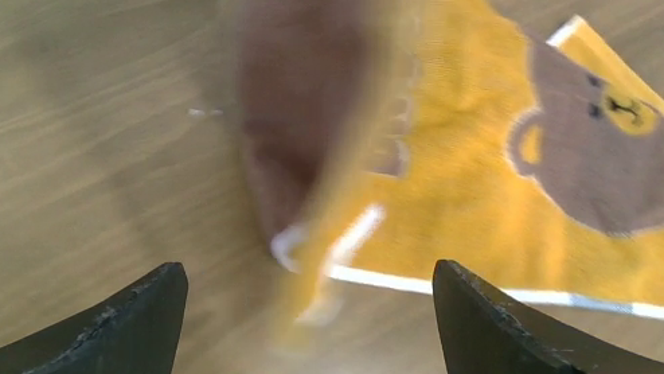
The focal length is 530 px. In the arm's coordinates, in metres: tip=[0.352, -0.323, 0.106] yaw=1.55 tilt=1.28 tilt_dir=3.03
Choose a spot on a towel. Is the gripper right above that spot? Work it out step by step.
Towel: pixel (522, 159)
Where the gripper would land: (246, 321)
Error right in the image ≈ 0.145 m
Error up in the image ≈ 0.091 m
Image right, in the arm's axes = (cos(yaw), sin(yaw)) = (cos(1.55), sin(1.55)) = (0.021, 1.000)
Image up, in the arm's axes = (-sin(yaw), cos(yaw)) = (-1.000, 0.021)
Move = error right × image right + error up × image up = 0.145 × (0.021, 1.000) + 0.091 × (-1.000, 0.021) = (-0.088, 0.147) m
New position = tip + move = (0.352, -0.323) + (-0.088, 0.147) = (0.264, -0.176) m
Distance to move = √((-0.088)² + 0.147²) = 0.171 m
Lined up (within 0.02 m)? 0.171 ≥ 0.02, so no
